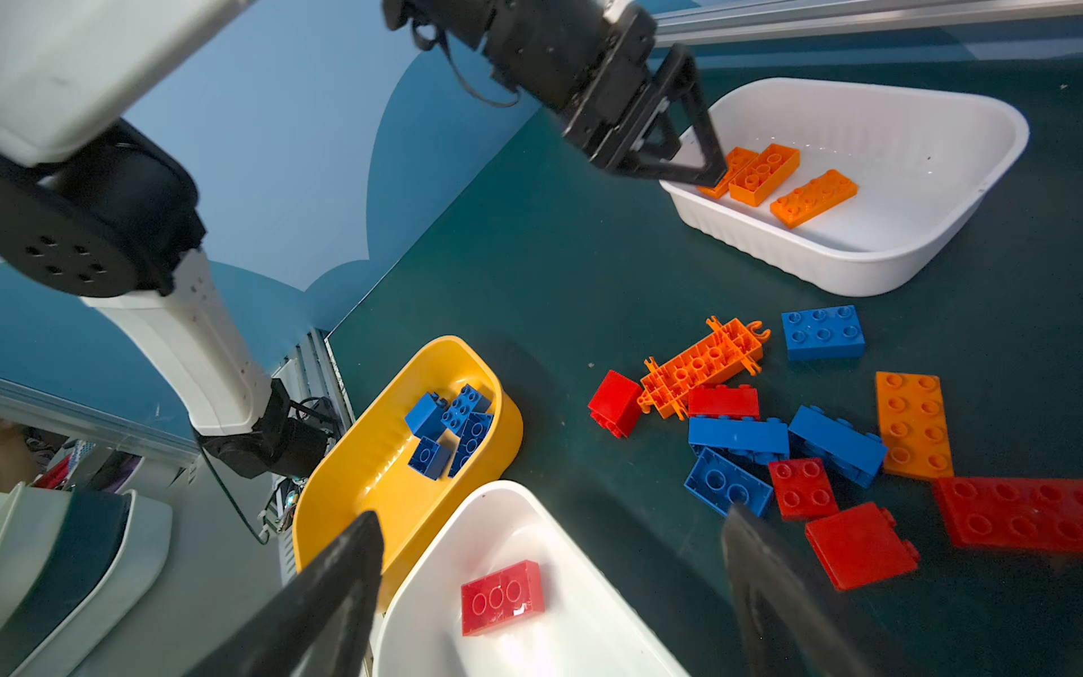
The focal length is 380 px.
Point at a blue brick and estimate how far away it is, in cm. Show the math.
Pixel: (825, 334)
Endpoints: (821, 309), (826, 358)
Apparent size = sqrt((826 - 821)^2 + (358 - 309)^2) = 49 px
Actual size ≈ 3.6 cm
Depth = focal length * actual size / apparent size = 380 * 3.6 / 49 = 27.9 cm
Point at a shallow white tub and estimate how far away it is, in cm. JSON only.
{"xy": [923, 146], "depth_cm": 32.5}
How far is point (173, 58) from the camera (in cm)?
21.1
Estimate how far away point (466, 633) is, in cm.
29.0
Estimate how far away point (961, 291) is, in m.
0.276
